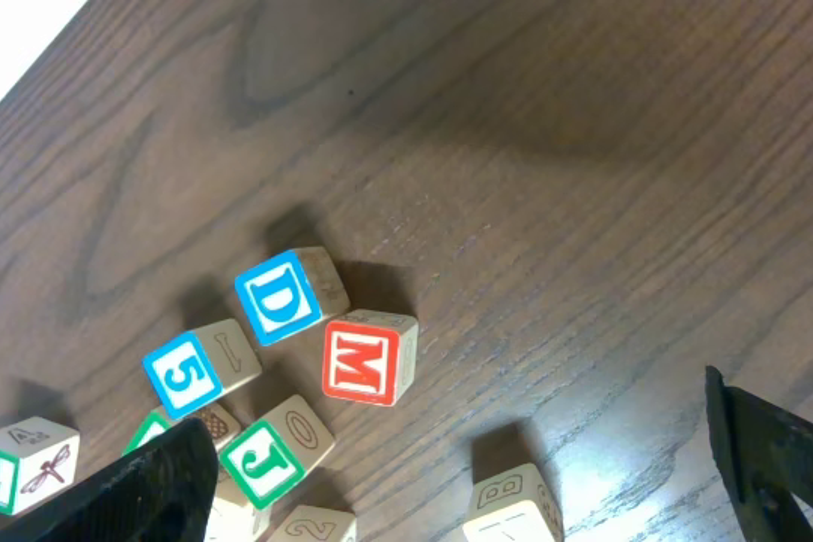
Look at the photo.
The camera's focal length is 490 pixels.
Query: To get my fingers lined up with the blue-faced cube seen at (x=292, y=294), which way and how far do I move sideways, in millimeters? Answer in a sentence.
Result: To line the gripper up with the blue-faced cube seen at (x=292, y=294), it needs to move 61 mm left.
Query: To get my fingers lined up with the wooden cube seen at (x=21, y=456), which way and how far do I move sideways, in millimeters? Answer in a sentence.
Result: To line the gripper up with the wooden cube seen at (x=21, y=456), it needs to move 199 mm left.
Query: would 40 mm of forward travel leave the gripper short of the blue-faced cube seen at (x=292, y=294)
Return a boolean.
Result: true
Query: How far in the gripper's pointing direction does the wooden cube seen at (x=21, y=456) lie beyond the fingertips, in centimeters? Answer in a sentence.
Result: Along where the gripper points, the separation between its tips and the wooden cube seen at (x=21, y=456) is 9.6 cm.
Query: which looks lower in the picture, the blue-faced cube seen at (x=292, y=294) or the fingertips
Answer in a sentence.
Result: In the picture, the fingertips appear lower than the blue-faced cube seen at (x=292, y=294).
